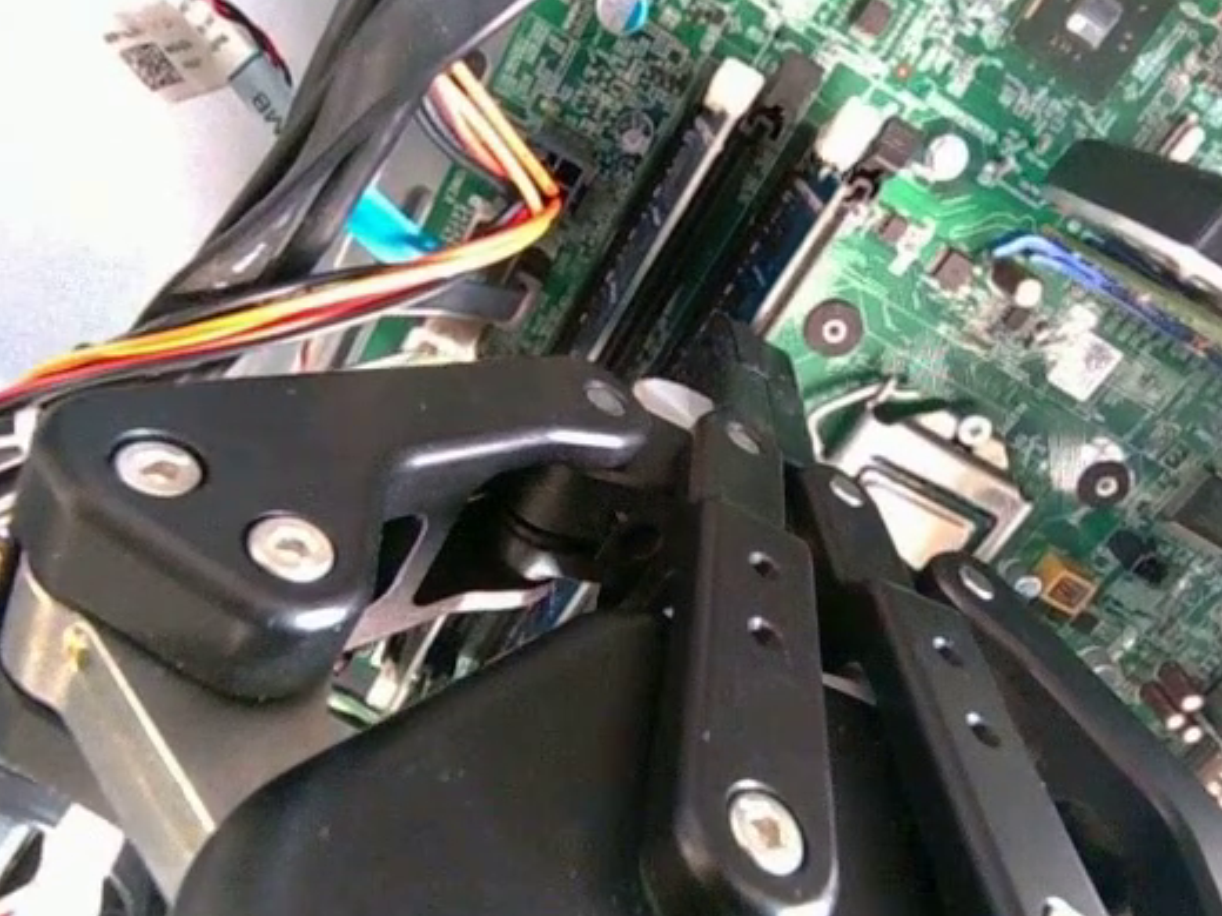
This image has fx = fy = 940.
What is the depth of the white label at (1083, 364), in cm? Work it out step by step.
Actual size ≈ 1.3 cm
Edge pixels: (1064, 391), (1103, 338)
Apparent size = √((1103 - 1064)² + (391 - 338)²) = 66 px
Depth = focal length × actual size / apparent size = 940 × 1.3 / 66 = 18.5 cm
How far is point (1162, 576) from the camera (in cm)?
21.0
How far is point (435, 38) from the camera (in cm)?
9.8
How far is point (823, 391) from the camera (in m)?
0.195
